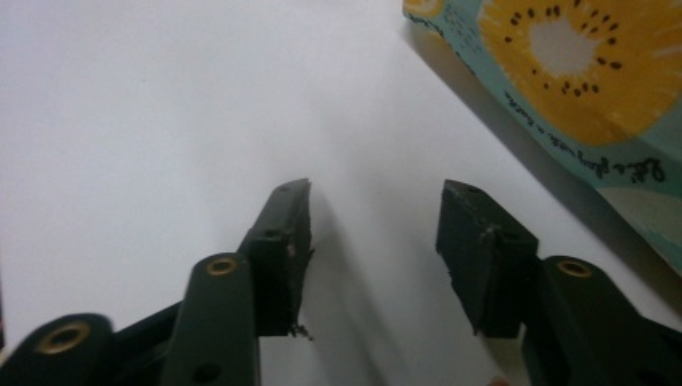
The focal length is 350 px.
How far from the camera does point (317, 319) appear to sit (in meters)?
0.104

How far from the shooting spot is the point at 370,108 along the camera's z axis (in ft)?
0.455

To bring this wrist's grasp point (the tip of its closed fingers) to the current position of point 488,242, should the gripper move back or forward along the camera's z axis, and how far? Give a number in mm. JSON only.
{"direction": "back", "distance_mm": 42}

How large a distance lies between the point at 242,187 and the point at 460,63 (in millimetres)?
104

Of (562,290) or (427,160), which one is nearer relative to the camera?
(562,290)

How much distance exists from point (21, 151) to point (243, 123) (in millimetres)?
83

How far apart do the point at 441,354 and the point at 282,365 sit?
4.5 centimetres

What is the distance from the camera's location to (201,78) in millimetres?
146

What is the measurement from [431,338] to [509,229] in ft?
0.153

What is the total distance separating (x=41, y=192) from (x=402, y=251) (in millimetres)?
128

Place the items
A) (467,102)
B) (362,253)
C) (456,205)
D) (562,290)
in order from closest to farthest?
(562,290) < (456,205) < (362,253) < (467,102)

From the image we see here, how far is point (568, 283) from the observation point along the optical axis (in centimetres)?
6.2

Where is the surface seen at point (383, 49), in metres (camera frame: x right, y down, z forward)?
(0.019, -0.063, 0.153)

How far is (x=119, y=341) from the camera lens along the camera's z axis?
6.0 centimetres

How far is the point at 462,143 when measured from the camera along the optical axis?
13.1 cm

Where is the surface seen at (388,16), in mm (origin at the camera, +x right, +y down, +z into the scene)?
(22, -82, 162)

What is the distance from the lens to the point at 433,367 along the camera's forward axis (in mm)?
98

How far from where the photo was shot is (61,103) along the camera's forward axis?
140 millimetres

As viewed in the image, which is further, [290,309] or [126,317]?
[126,317]

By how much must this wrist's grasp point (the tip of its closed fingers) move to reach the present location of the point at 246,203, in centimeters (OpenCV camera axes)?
(-4.1, -0.3, 0.8)

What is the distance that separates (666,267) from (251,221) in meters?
0.134

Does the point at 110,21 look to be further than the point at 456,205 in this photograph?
Yes

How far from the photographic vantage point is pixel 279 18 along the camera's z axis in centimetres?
16.2

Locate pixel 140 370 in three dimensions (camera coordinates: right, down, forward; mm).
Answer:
(-35, 31, 60)

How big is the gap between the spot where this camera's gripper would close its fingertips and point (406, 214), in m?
0.015

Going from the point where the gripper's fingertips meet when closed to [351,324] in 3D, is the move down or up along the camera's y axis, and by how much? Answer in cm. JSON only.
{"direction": "down", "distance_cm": 3.2}

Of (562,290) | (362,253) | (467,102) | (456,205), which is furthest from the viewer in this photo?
(467,102)
